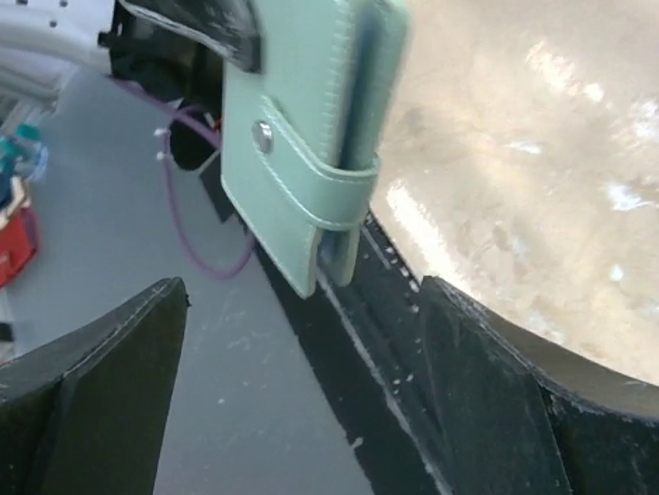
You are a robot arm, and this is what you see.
pixel (412,260) depth (from camera) ... 42.1 centimeters
which farther pixel (305,200) vs pixel (593,139) ... pixel (593,139)
pixel (165,145) to pixel (315,402) depth separation ... 15.1 centimeters
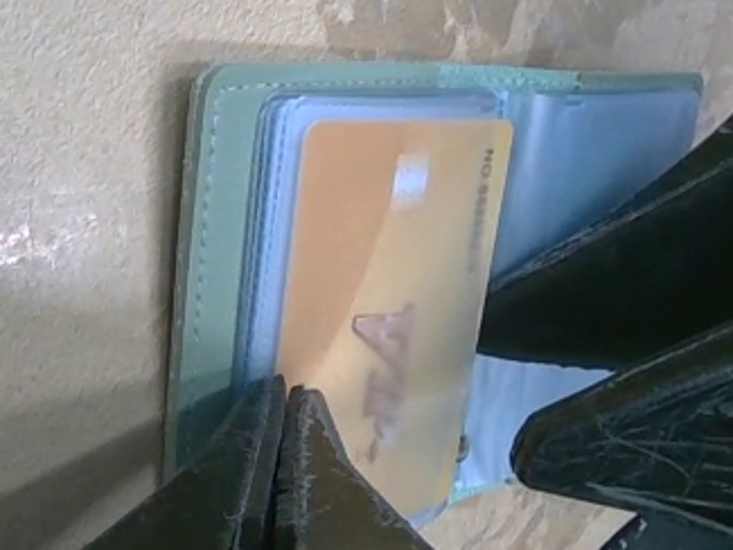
pixel (560,194) depth (from camera) ... 19.6 centimeters
which farther pixel (82,30) vs pixel (592,364) ... pixel (592,364)
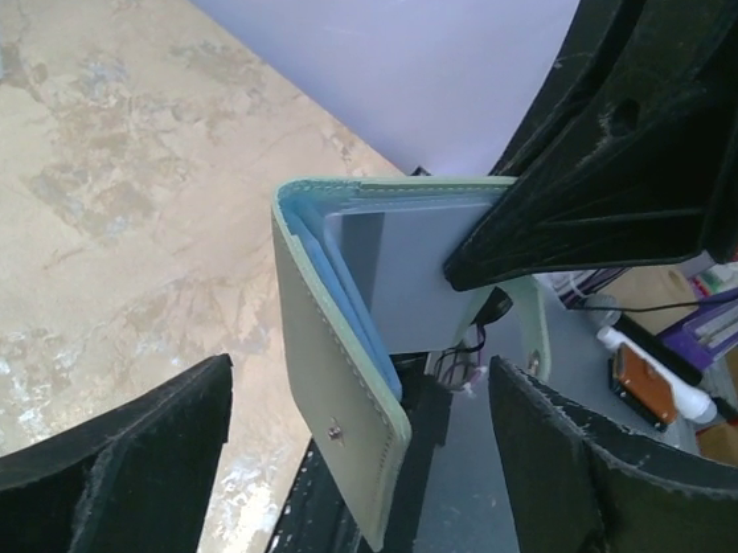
pixel (148,371) depth (from camera) ... 37.6 centimeters
which farther pixel (123,352) vs pixel (643,160) ... pixel (123,352)
